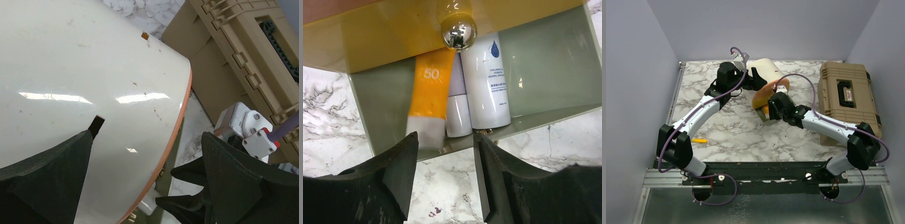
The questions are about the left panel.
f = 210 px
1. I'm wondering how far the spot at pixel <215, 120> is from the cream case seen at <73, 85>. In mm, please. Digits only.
450
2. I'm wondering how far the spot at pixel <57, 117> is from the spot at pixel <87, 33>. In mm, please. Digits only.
74
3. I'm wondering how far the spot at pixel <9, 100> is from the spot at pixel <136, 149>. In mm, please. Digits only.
92
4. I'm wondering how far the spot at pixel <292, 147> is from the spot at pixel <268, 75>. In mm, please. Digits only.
144
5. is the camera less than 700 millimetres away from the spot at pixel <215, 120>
yes
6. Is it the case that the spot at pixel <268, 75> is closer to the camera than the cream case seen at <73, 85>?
no
